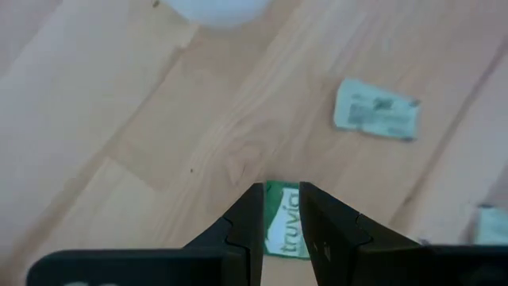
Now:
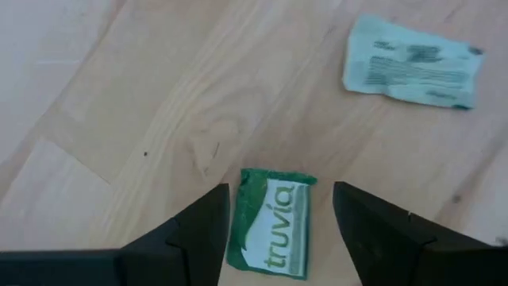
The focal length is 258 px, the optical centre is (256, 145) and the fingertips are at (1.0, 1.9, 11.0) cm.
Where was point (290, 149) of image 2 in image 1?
[298, 167]
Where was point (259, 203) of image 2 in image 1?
[277, 206]
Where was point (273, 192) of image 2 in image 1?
[287, 197]
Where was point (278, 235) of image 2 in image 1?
[291, 228]
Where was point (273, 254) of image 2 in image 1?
[287, 242]
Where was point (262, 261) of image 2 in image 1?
[279, 248]
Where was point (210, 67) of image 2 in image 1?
[240, 109]
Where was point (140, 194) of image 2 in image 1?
[186, 201]
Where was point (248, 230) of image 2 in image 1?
[269, 226]
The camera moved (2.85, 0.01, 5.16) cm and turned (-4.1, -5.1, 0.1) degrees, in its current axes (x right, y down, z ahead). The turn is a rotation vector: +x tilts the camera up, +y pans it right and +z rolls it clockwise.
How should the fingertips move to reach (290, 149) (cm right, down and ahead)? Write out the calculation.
Match in image 1: (298, 167)
Lens distortion: small
Without the rotation = (298, 167) rotated by (4.1, 5.1, -0.1) degrees = (322, 149)
Parallax in x = 322 − 290 = 32 px
Pixels from centre = 322 − 256 = 66 px
Depth = (focal length × move right − pixels from centre × move ahead) / parallax = (258 × 2.85 − 66 × 5.16) / 32 = (735.3 − 340.56) / 32 = 394.74 / 32 = 12.3 cm
Right of the camera = (x − centre x) × depth / focal length = (290 − 256) × 12.3 / 258 = 1.6 cm
Down from the camera = (y − centre y) × depth / focal length = (149 − 145) × 12.3 / 258 = 0.2 cm
From the fingertips = (right, down, depth) − fingertips = (1.6, 0.2, 12.3) − (1.0, 1.9, 11.0) = (0.6, -1.7, 1.3) cm
Between the fingers? no
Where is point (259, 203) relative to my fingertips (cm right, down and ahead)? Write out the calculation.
Match in image 1: (277, 206)
Lens distortion: small
Without the rotation = (277, 206) rotated by (4.1, 5.1, -0.1) degrees = (300, 187)
Parallax in x = 300 − 259 = 41 px
Pixels from centre = 300 − 256 = 44 px
Depth = (focal length × move right − pixels from centre × move ahead) / parallax = (258 × 2.85 − 44 × 5.16) / 41 = (735.3 − 227.04) / 41 = 508.26 / 41 = 12.4 cm
Right of the camera = (x − centre x) × depth / focal length = (259 − 256) × 12.4 / 258 = 0.1 cm
Down from the camera = (y − centre y) × depth / focal length = (203 − 145) × 12.4 / 258 = 2.8 cm
From the fingertips = (right, down, depth) − fingertips = (0.1, 2.8, 12.4) − (1.0, 1.9, 11.0) = (-0.9, 0.9, 1.4) cm
Between the fingers? maybe
